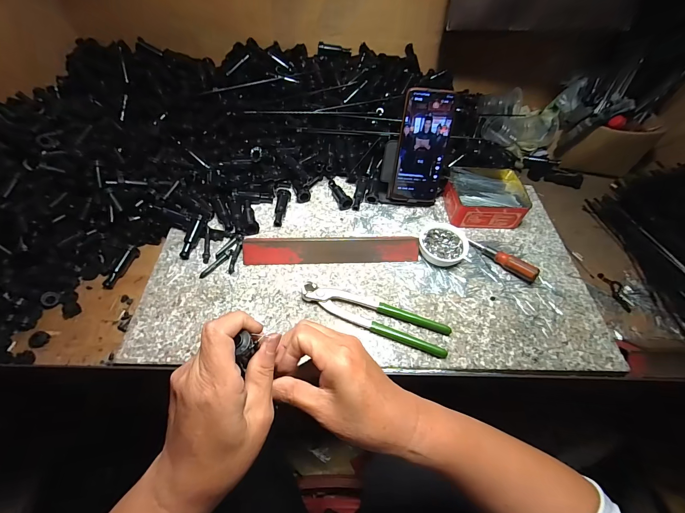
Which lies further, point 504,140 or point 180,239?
point 504,140

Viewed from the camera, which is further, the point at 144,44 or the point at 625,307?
the point at 144,44

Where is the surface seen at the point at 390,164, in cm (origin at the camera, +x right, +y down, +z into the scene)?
(7.8, -15.2, 50.4)

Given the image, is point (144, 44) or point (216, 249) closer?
point (216, 249)

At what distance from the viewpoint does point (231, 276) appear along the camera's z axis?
0.438m

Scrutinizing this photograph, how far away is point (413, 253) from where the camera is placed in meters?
0.468

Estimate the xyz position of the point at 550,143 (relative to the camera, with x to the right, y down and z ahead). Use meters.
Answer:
(0.447, -0.243, 0.657)

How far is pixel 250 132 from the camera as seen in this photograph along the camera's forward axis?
55.9 centimetres

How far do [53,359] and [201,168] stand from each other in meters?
0.345

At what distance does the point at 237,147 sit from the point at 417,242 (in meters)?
0.379

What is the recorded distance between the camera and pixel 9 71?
18.85 inches

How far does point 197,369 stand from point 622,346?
51.6 cm

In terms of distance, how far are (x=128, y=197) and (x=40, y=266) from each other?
144mm

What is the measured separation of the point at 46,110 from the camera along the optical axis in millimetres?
470

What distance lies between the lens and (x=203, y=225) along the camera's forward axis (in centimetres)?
46.8

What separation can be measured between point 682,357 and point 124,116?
0.941 metres

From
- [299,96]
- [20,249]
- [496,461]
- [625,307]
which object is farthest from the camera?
[299,96]

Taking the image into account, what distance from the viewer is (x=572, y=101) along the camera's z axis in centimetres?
60.8

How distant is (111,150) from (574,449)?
3.463 feet

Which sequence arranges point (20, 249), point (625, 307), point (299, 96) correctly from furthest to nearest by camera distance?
point (299, 96), point (625, 307), point (20, 249)

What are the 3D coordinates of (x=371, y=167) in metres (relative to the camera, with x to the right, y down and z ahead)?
(0.056, -0.170, 0.581)

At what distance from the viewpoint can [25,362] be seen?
0.376m

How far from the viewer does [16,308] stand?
1.317 ft
